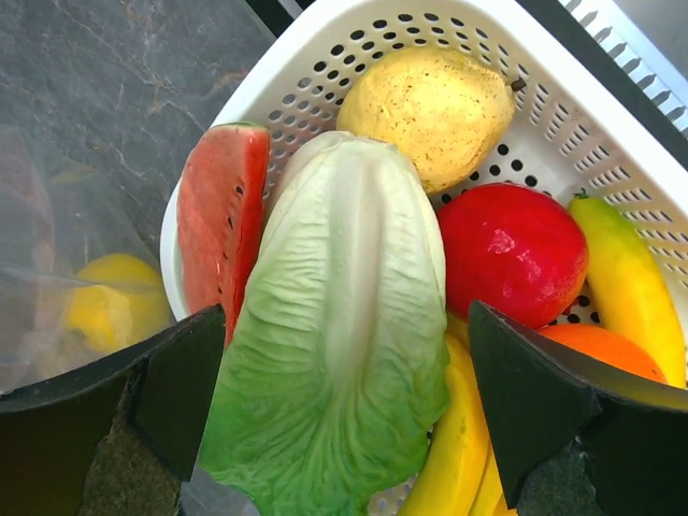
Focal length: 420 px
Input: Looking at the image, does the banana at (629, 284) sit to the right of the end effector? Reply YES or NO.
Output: YES
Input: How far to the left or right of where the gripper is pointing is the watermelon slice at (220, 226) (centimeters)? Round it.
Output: left 6
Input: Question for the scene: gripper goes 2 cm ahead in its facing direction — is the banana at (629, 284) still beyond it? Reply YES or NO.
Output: YES
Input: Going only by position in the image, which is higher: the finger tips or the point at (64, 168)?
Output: the point at (64, 168)
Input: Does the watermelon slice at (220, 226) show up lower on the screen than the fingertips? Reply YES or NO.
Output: NO
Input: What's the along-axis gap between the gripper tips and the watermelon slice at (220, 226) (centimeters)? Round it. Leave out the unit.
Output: 6
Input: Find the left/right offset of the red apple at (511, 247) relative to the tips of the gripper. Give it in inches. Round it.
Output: right 3
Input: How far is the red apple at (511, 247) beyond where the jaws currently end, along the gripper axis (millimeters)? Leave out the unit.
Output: 40
